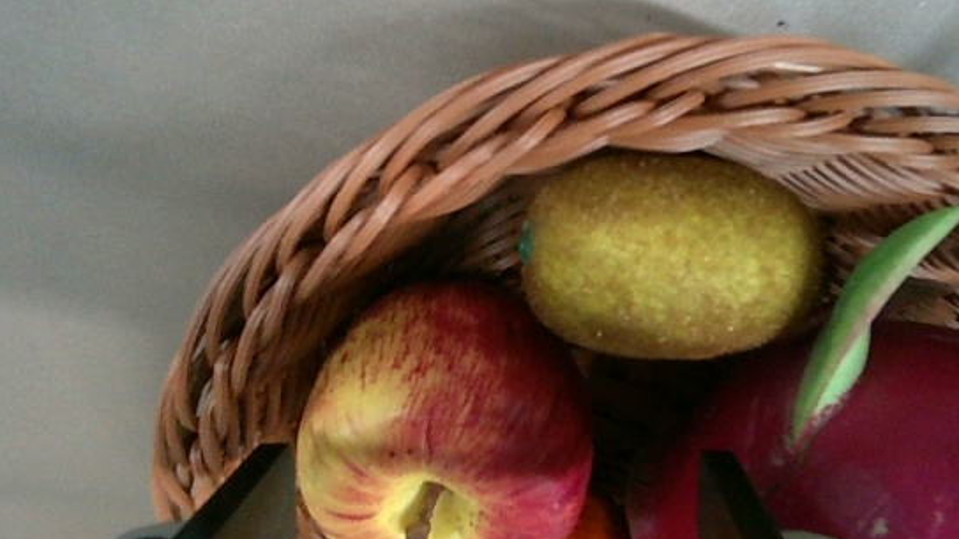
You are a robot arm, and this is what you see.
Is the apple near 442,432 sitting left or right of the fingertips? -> left
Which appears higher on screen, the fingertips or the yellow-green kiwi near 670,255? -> the yellow-green kiwi near 670,255
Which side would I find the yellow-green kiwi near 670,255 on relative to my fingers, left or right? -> right
